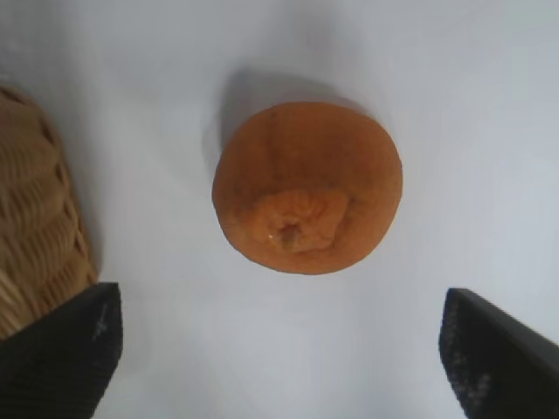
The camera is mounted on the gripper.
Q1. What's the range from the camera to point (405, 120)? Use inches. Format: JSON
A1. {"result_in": 8.5}

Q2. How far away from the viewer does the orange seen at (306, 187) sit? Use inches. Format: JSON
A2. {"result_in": 6.7}

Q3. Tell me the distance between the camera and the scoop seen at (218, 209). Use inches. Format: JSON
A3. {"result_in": null}

